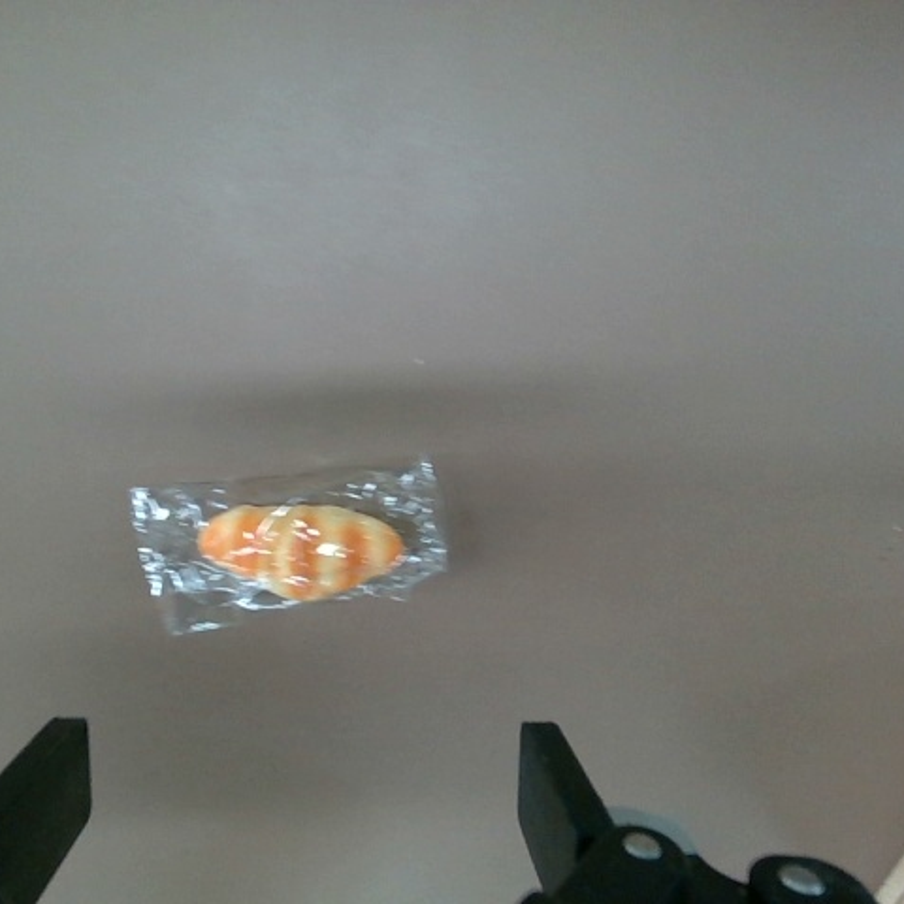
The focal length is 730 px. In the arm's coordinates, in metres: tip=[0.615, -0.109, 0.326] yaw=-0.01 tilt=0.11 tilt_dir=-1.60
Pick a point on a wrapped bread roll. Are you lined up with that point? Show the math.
Wrapped bread roll: pixel (292, 547)
Going straight down, the gripper lands at: (332, 405)
Gap right in the picture: about -0.025 m
Gap up in the picture: about -0.083 m
Picture right, in the arm's axes = (cos(yaw), sin(yaw)) = (cos(-0.01), sin(-0.01)) = (1.000, -0.010)
Picture up, in the arm's axes = (-sin(yaw), cos(yaw)) = (0.010, 1.000)
Move = gap right * picture right + gap up * picture up = -0.025 * (1.000, -0.010) + (-0.083) * (0.010, 1.000) = (-0.026, -0.083) m
New position = tip + move = (0.615, -0.109) + (-0.026, -0.083) = (0.589, -0.192) m
Length of the move = sqrt((-0.026)^2 + (-0.083)^2) = 0.087 m
Lined up (within 0.02 m)? 0.087 >= 0.02, so no
